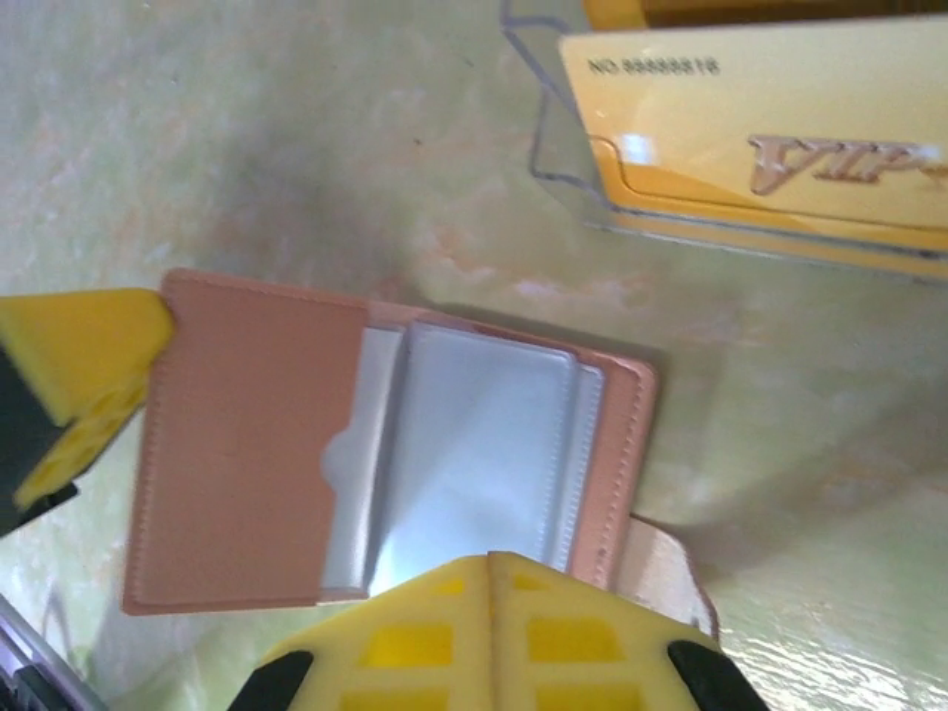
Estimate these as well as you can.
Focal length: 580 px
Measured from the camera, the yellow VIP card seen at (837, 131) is 3.8 inches away.
